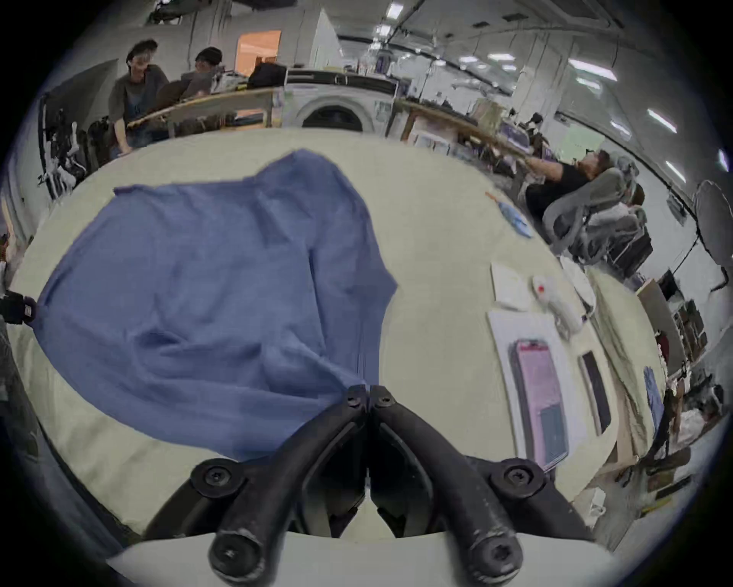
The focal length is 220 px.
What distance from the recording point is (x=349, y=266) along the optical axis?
0.782 ft

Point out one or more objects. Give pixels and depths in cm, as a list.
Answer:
- phone [538, 402]: 17.3 cm
- shirt [206, 297]: 17.6 cm

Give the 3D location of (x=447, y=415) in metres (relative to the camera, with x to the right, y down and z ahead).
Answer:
(0.073, 0.109, 0.166)

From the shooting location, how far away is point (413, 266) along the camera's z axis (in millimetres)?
274

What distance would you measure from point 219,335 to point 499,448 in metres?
0.28

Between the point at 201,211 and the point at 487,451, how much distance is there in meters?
0.46

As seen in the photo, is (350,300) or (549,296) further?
(549,296)

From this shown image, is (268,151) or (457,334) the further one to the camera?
(268,151)

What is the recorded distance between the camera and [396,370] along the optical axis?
0.19m

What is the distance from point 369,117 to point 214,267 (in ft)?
3.91

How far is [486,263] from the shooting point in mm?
320

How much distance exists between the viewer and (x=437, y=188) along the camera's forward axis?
0.48m

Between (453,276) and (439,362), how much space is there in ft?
0.42

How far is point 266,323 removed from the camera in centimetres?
17.6

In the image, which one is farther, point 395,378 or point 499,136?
point 499,136

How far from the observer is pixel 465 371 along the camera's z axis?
0.20m

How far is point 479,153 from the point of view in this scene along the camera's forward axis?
12.368ft

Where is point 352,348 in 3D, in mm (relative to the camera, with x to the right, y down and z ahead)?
(-12, 48, 185)
